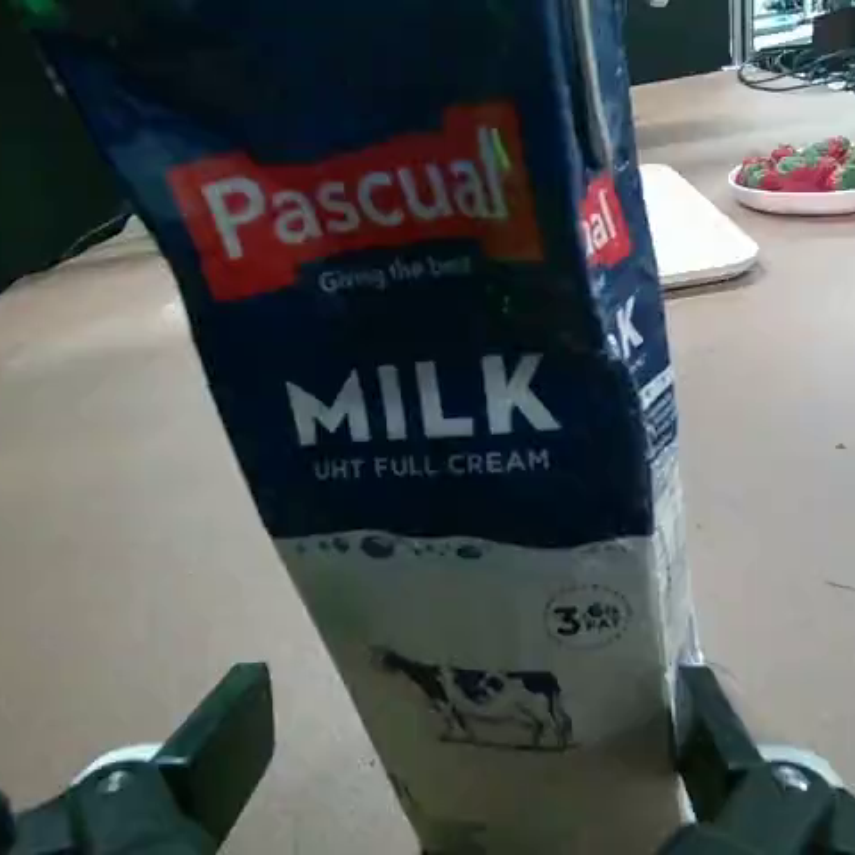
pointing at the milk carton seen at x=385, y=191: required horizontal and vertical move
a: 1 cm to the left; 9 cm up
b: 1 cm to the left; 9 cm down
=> a
